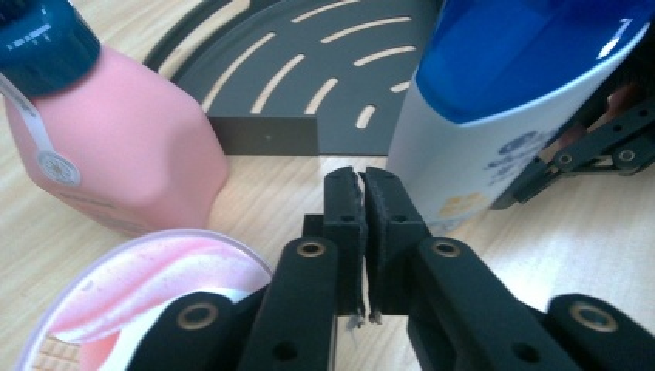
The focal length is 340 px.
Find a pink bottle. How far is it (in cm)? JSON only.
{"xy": [116, 142], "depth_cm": 13.4}
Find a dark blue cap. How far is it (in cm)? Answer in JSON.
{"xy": [48, 40], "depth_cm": 10.8}
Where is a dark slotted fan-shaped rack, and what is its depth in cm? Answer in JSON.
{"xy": [298, 73], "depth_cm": 27.4}
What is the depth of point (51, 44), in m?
0.11
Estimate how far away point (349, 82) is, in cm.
26.8
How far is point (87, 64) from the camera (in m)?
0.12
